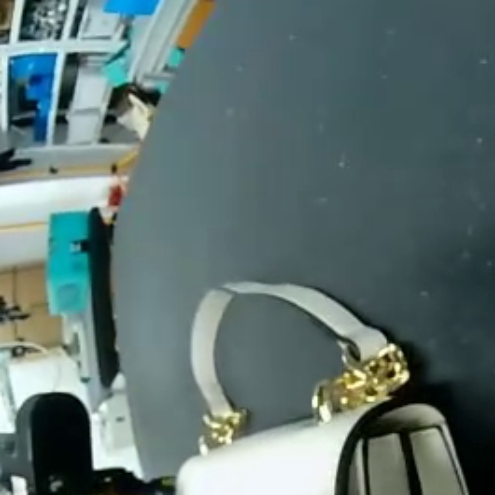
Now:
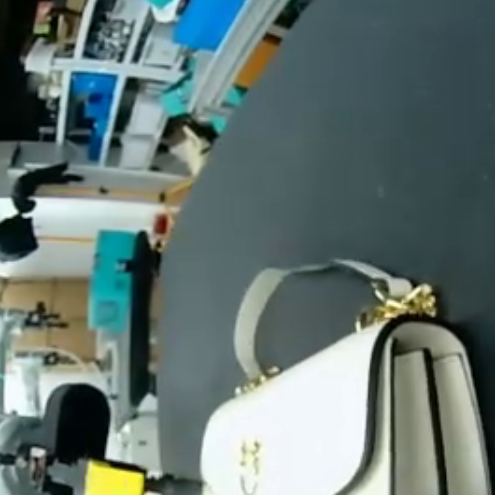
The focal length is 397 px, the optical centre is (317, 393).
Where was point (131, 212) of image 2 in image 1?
[83, 187]
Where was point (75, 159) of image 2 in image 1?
[22, 143]
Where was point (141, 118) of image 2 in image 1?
[84, 92]
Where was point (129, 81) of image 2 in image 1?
[69, 57]
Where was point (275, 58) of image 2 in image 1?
[210, 17]
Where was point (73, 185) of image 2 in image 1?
[22, 170]
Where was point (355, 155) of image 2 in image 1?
[313, 119]
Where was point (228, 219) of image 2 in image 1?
[175, 196]
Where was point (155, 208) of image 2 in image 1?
[108, 180]
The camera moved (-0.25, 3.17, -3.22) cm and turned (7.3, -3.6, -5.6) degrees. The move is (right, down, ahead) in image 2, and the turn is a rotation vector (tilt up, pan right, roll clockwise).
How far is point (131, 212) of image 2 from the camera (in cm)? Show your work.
Match in image 1: (83, 187)
Lens distortion: too large to triangulate
Estimated depth ≈ 303.0 cm
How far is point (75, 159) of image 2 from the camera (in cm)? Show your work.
Match in image 1: (22, 143)
Lens distortion: too large to triangulate
Estimated depth ≈ 262.2 cm
